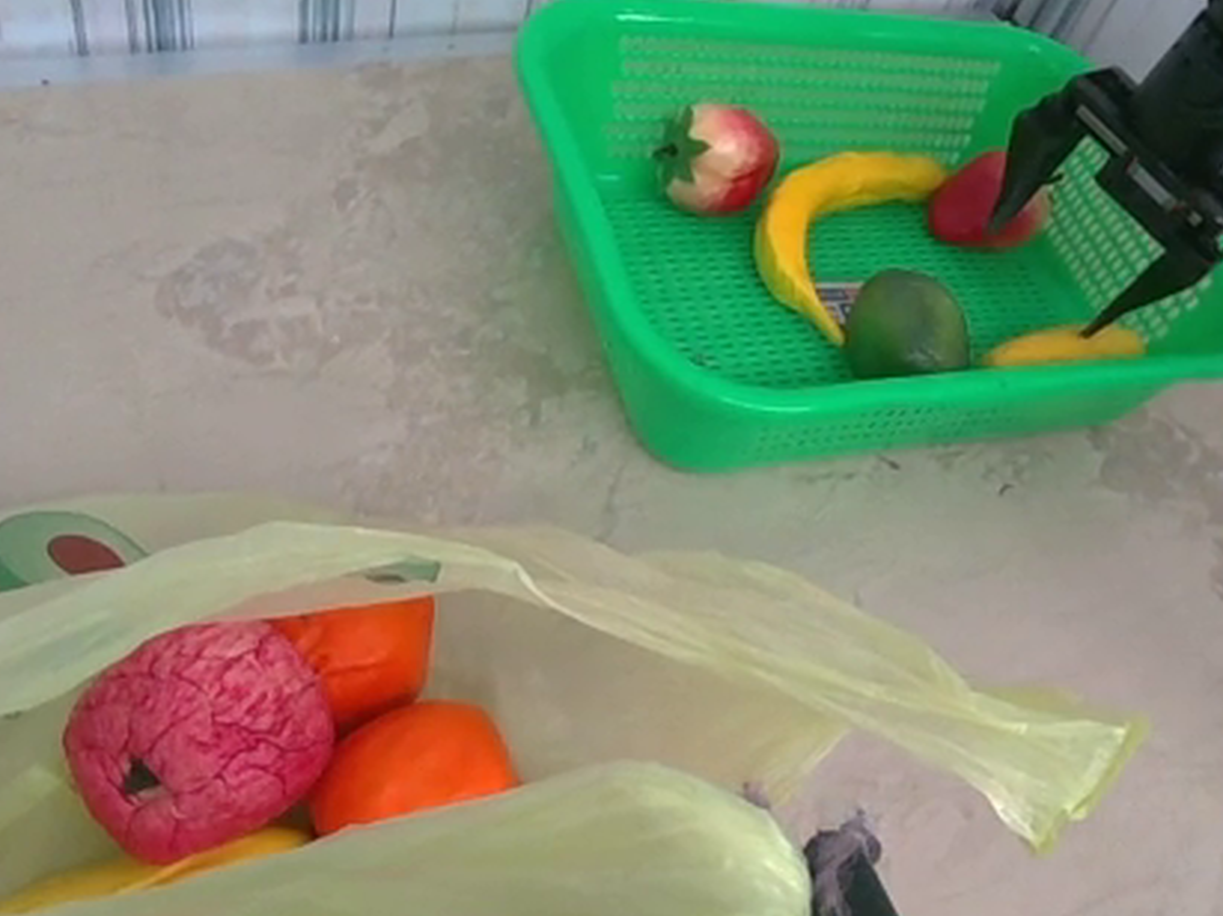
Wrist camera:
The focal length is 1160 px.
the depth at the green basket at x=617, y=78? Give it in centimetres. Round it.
about 60cm
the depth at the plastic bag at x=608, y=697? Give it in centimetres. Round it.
about 42cm
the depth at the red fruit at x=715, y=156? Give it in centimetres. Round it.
about 60cm
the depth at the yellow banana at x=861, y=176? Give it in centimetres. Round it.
about 66cm
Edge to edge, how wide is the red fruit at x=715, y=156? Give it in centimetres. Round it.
about 6cm
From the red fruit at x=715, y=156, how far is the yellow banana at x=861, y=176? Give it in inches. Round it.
about 4in
